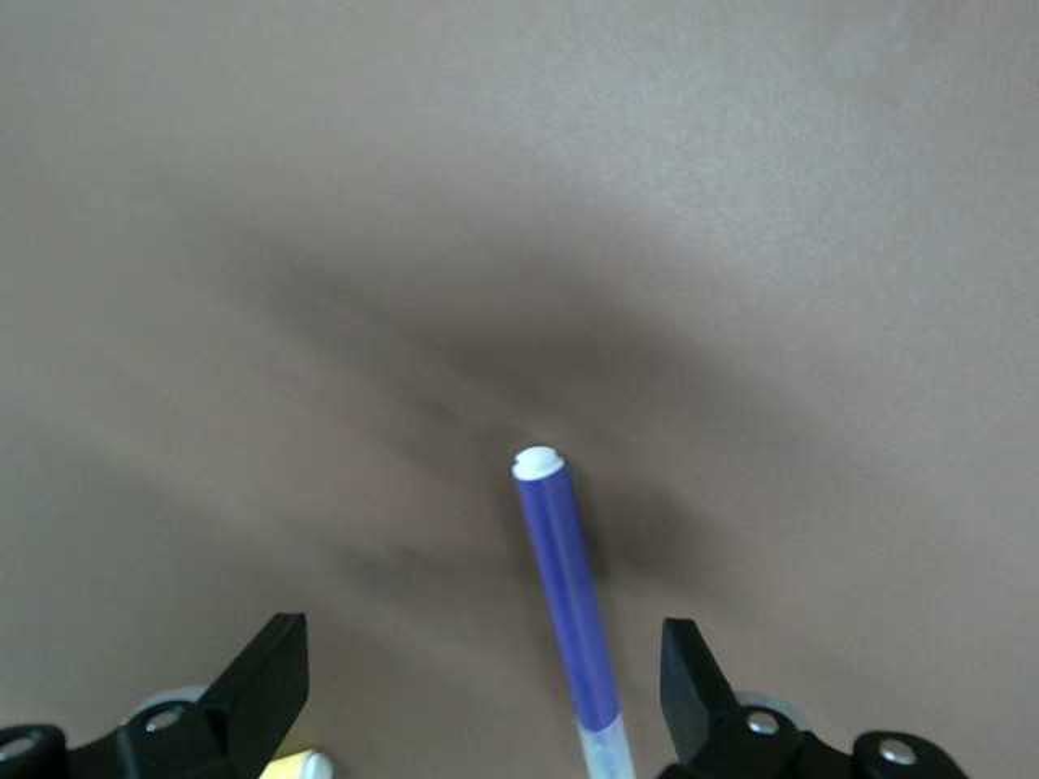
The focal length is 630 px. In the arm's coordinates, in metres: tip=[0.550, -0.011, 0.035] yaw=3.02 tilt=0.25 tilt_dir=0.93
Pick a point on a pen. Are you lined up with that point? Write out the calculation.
Pen: pixel (565, 602)
Where the gripper would land: (509, 547)
Error right in the picture: about 0.019 m
Error up in the picture: about -0.015 m
Picture right, in the arm's axes = (cos(yaw), sin(yaw)) = (cos(3.02), sin(3.02)) = (-0.993, 0.121)
Picture up, in the arm's axes = (-sin(yaw), cos(yaw)) = (-0.121, -0.993)
Move = error right * picture right + error up * picture up = 0.019 * (-0.993, 0.121) + (-0.015) * (-0.121, -0.993) = (-0.017, 0.017) m
Target = tip + move = (0.550, -0.011) + (-0.017, 0.017) = (0.533, 0.006) m
Distance to move = sqrt((-0.017)^2 + 0.017^2) = 0.024 m
Lined up (within 0.02 m)? 0.024 >= 0.02, so no
